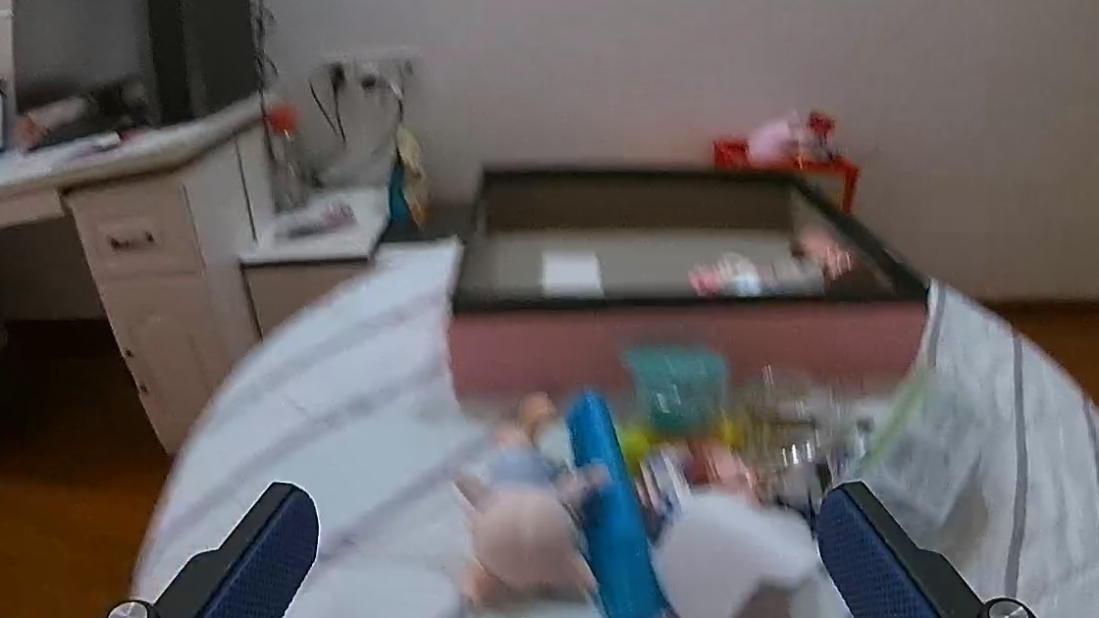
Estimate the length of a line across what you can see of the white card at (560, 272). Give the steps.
True size ≈ 3.9 cm
Opposite edges: (539, 272), (600, 274)
Apparent size = √((600 − 539)² + (274 − 272)²) = 61 px
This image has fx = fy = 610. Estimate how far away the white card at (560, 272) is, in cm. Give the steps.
Distance from the camera = focal length × true size ÷ apparent size = 610 × 3.9 ÷ 61 = 39.0 cm
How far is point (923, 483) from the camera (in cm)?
20.9
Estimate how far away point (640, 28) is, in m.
1.34
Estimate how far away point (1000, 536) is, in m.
0.21
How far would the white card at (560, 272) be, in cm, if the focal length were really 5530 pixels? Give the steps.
Distance from the camera = focal length × true size ÷ apparent size = 5530 × 3.9 ÷ 61 = 353.6 cm
